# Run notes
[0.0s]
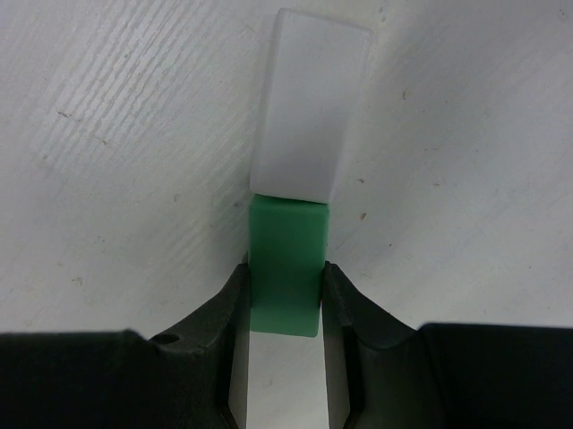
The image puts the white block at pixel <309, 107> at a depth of 12.4cm.
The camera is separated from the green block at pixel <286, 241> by 13.4cm.
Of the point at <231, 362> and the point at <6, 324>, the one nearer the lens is the point at <231, 362>.
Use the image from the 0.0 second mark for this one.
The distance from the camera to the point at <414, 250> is 15.5cm.
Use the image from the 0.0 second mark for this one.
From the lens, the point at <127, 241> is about 14.0cm away.
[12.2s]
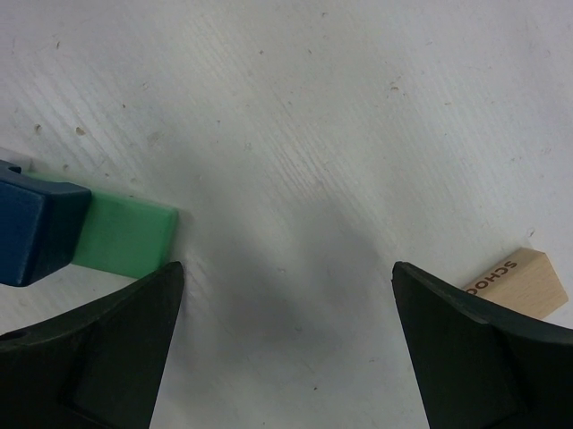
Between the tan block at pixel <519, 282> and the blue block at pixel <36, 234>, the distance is 18.7cm.
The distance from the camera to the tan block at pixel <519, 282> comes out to 15.6cm.
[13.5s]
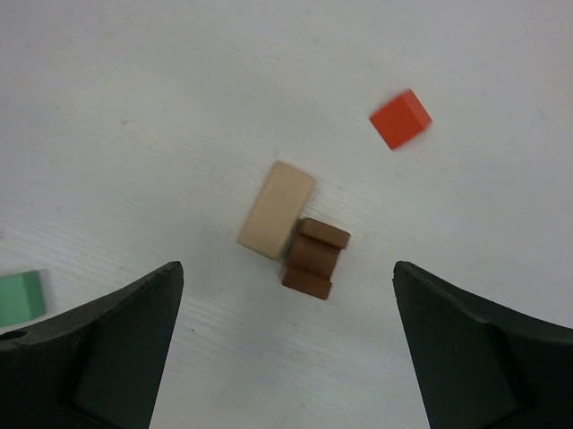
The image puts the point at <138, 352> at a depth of 10.6cm.
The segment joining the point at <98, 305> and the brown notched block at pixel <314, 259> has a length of 13.9cm.
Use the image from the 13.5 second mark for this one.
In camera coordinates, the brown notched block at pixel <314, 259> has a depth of 21.8cm.
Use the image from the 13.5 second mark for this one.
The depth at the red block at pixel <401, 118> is 23.3cm.
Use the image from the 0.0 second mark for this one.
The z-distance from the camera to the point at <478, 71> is 12.9cm.
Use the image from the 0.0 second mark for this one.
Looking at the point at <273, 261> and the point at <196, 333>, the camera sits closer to the point at <196, 333>.
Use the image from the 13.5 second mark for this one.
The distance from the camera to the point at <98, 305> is 9.6cm.
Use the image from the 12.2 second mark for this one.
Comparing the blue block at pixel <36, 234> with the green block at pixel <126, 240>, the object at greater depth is the green block.
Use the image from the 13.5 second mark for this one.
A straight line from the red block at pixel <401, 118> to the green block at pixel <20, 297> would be 26.3cm long.
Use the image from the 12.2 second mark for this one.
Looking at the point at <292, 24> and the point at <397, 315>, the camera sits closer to the point at <292, 24>.
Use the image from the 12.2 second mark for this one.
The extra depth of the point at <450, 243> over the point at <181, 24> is 2.6cm.
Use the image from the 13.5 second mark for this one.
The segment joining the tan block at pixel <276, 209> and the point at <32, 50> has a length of 18.5cm.
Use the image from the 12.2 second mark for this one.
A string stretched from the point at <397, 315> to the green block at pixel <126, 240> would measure 12.3cm.
